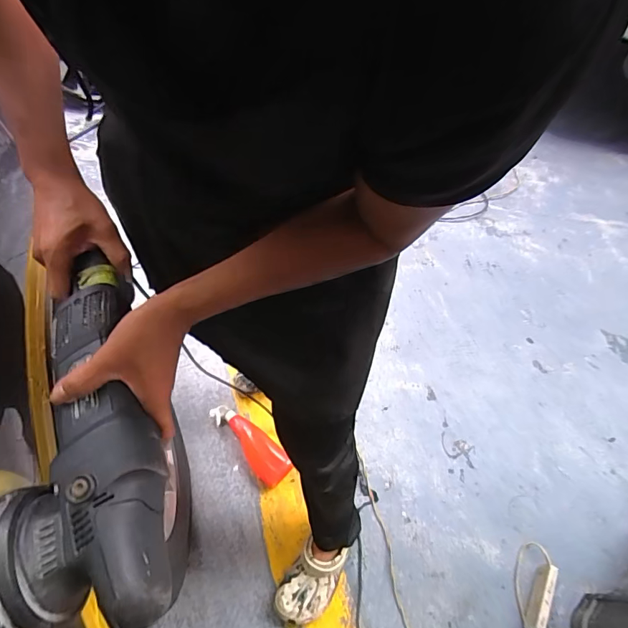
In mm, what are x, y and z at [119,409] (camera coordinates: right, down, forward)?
(-165, 81, 348)

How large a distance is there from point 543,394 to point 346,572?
0.877 m

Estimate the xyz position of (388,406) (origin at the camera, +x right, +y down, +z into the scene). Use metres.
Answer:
(0.253, 0.313, 1.377)

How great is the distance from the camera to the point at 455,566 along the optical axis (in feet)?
3.559

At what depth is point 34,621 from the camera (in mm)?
280

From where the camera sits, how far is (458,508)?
1175 mm

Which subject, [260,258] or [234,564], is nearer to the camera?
[260,258]

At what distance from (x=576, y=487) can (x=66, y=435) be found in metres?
1.399

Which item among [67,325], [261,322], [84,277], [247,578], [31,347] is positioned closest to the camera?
[67,325]

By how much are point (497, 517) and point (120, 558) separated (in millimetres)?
1170

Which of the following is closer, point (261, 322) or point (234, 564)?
point (261, 322)

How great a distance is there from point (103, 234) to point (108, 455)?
238 millimetres

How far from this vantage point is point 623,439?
1.288 m

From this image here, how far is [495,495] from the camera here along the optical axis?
3.931 ft

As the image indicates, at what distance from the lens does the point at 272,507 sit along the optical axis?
3.875 ft

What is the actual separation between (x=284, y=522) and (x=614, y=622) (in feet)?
2.643

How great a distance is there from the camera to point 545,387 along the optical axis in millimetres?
1431

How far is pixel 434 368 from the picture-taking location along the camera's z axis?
146.6 centimetres

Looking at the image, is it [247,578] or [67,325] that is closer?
[67,325]

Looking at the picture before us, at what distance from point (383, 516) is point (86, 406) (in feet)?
3.399

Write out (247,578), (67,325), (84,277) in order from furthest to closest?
1. (247,578)
2. (84,277)
3. (67,325)

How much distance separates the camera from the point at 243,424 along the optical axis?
1.318 m

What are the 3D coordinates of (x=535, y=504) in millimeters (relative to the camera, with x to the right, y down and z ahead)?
(652, 558, 1190)
